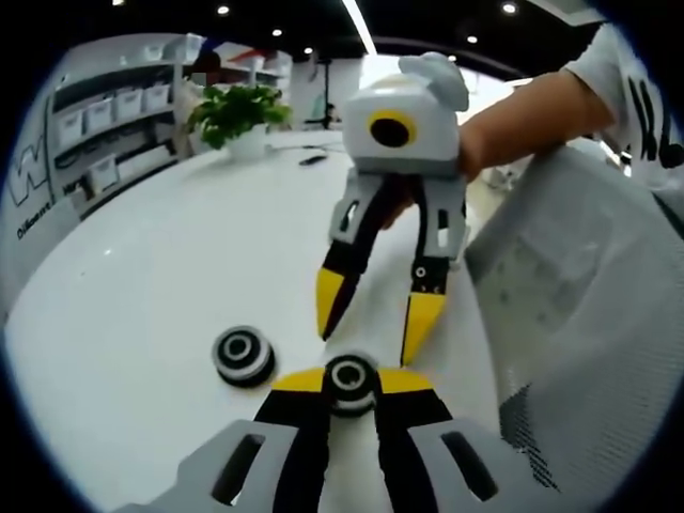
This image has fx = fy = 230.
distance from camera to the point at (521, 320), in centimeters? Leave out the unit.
18.1
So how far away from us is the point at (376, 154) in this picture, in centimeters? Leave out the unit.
13.3
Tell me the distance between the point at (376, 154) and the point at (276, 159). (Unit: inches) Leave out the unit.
25.0
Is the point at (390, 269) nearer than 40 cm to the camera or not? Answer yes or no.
Yes.
